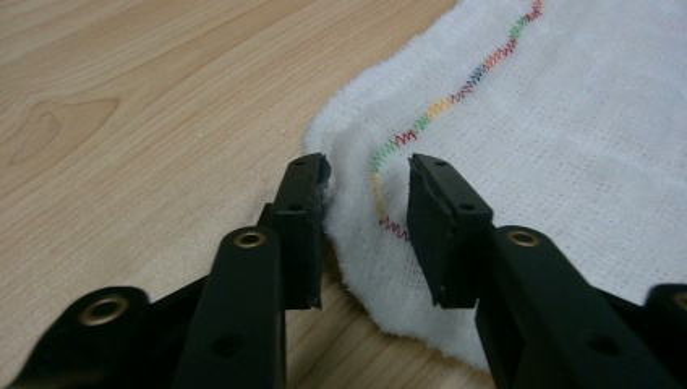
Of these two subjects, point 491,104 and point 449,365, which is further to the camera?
point 491,104

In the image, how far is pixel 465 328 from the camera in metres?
0.092

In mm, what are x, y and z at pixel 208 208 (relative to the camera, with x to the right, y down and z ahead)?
(-42, 4, 110)

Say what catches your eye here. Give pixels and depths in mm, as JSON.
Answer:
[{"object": "cloth", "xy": [567, 122], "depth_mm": 133}]

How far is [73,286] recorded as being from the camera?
0.097 meters

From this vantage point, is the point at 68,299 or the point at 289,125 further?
the point at 289,125

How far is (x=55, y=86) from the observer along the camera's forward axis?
127 millimetres

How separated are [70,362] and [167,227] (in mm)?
61

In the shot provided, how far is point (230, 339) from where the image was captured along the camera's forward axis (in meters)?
0.051

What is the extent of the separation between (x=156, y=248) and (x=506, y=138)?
0.123 m

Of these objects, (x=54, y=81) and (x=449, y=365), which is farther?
(x=54, y=81)

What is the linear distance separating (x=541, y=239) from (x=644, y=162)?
9.2cm

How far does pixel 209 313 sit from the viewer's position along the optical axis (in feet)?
0.177

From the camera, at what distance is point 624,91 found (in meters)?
0.142

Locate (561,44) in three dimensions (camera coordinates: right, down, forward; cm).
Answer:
(9.5, -6.5, 15.2)

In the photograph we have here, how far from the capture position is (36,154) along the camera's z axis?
11.4 centimetres

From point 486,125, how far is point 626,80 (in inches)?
2.80

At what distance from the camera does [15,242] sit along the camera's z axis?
0.333ft
